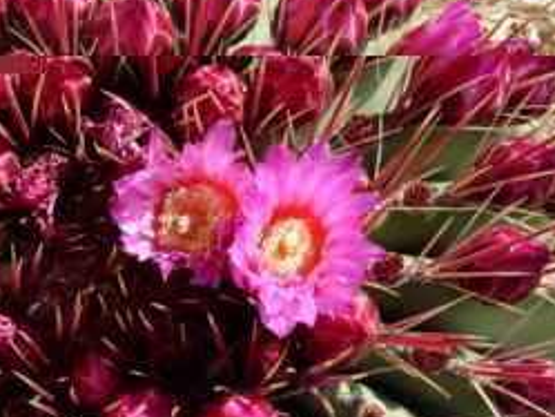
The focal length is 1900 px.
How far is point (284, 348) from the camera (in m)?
0.508
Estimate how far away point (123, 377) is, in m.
0.519
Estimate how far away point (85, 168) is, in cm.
53.5
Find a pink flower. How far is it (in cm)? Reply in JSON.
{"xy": [302, 237], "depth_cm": 50.0}
